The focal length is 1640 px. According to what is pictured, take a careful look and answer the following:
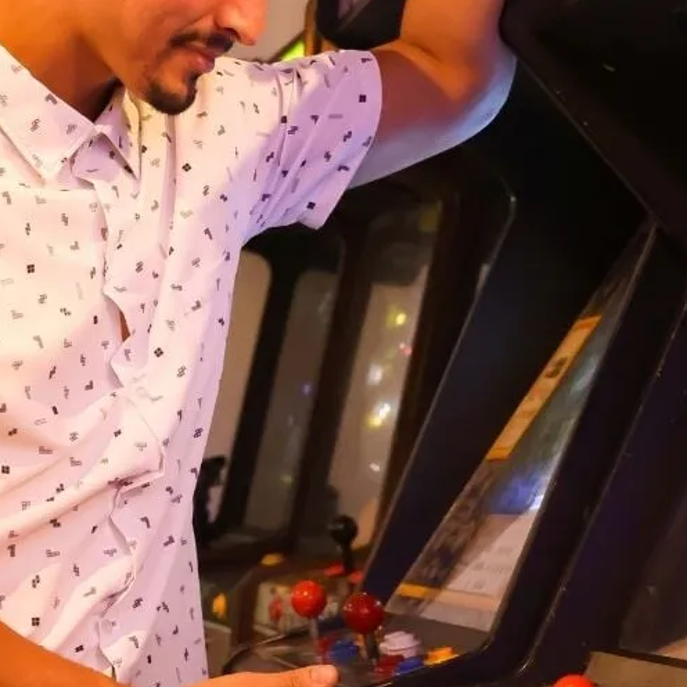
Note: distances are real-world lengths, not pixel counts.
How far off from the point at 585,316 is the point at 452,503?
249mm

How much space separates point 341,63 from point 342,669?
579mm

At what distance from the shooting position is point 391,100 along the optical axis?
1603 mm

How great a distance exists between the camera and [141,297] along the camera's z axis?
4.59ft

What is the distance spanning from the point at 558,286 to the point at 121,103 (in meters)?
0.58

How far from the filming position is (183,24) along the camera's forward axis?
4.57ft

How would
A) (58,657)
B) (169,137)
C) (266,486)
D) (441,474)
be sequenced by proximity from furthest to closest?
1. (266,486)
2. (441,474)
3. (169,137)
4. (58,657)

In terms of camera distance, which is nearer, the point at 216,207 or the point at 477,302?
the point at 216,207

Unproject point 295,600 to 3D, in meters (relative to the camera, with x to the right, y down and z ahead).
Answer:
(-0.05, 0.26, 1.64)

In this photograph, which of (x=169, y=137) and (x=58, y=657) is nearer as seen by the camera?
(x=58, y=657)

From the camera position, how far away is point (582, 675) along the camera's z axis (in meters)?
1.41

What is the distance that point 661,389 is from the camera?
1.51 metres

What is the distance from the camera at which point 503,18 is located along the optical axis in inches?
59.5

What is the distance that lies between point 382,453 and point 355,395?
0.64 feet

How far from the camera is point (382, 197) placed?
268cm

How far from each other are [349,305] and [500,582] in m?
1.36

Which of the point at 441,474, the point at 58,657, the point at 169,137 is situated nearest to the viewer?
the point at 58,657

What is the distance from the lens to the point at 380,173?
171cm

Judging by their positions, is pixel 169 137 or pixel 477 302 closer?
pixel 169 137

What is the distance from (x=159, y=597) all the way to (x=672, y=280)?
1.82 ft

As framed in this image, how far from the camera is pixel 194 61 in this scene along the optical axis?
141 cm

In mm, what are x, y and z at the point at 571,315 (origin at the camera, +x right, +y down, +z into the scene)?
(252, -31, 1814)

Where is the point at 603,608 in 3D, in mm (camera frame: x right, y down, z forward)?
(233, 238, 1473)
